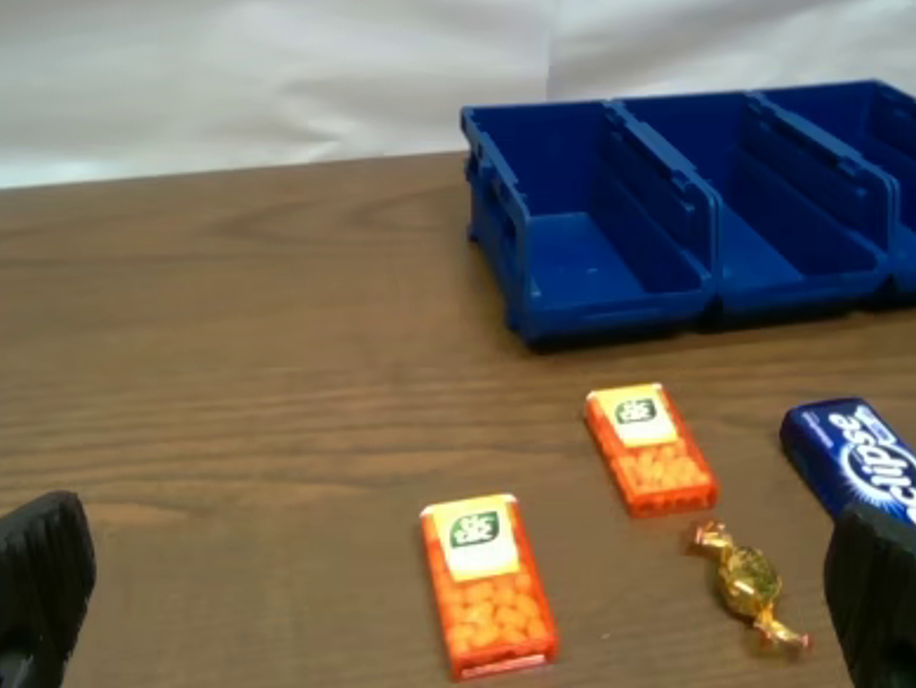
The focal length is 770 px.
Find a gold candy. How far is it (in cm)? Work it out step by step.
Position in the image: (749, 583)
Opposite edges: (727, 602), (779, 575)
Apparent size = √((779 - 727)² + (602 - 575)²) = 59 px
True size ≈ 2.1 cm
Depth = focal length · true size / apparent size = 770 · 2.1 / 59 = 27.4 cm
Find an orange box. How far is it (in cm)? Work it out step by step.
Position in the image: (488, 585)
Opposite edges: (437, 595), (536, 574)
Apparent size = √((536 - 437)² + (595 - 574)²) = 101 px
True size ≈ 3.6 cm
Depth = focal length · true size / apparent size = 770 · 3.6 / 101 = 27.4 cm
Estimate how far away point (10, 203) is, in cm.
55.0
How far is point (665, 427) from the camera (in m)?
0.335
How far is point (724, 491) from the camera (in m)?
0.319
